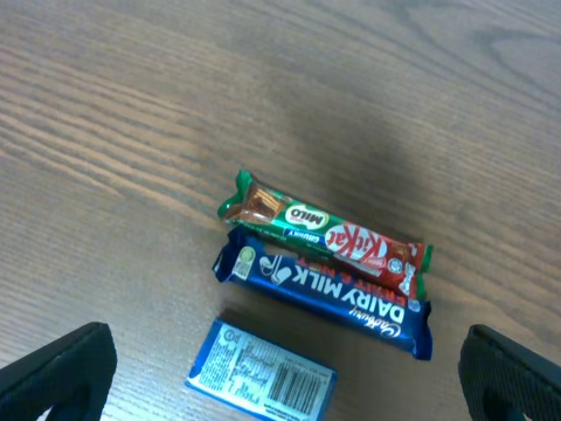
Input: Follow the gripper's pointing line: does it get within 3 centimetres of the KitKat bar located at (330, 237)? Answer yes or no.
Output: no
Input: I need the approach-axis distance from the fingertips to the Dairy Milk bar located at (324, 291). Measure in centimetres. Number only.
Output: 11.5
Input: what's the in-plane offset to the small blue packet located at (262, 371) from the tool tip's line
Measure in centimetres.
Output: left by 1.2, down by 9.7
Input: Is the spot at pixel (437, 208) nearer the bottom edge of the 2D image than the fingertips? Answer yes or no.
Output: no
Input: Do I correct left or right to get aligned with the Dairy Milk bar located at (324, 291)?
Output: right
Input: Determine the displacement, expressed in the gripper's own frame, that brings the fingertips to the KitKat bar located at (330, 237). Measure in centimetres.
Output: right by 2.9, down by 4.8, forward by 13.6
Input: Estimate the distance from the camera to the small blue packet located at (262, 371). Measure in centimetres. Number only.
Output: 20.7
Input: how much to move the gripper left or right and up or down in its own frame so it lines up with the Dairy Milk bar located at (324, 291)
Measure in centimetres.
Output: right by 2.5, down by 7.4
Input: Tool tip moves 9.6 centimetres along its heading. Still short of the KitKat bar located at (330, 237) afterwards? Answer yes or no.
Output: yes
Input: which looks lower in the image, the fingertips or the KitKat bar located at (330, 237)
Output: the fingertips
